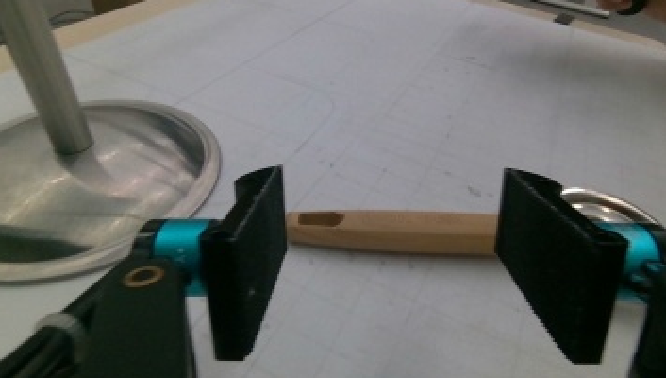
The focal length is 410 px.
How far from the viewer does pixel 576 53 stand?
42.9 centimetres

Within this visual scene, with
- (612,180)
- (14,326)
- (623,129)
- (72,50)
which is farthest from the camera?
(72,50)

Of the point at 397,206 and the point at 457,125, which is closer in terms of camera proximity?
the point at 397,206

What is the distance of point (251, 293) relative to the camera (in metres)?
0.084

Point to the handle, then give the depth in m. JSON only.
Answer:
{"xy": [397, 231], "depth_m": 0.199}

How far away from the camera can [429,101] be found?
1.072ft

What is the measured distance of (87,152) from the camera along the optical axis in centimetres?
22.7

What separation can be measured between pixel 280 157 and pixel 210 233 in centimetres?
18.3

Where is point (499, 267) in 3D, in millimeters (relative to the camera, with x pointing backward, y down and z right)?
(-206, 40, 85)

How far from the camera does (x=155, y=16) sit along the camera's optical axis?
0.410 meters

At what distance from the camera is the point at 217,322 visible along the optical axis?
3.09 inches

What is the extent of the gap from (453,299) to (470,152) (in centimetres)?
12.3

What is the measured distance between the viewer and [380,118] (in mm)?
302

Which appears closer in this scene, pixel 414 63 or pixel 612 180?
pixel 612 180

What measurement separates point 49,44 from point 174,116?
3.75 inches

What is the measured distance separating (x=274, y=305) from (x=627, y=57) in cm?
48.0

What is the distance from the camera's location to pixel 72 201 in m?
0.217

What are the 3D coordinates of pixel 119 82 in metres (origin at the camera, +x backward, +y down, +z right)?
(-0.311, -0.080, -0.159)
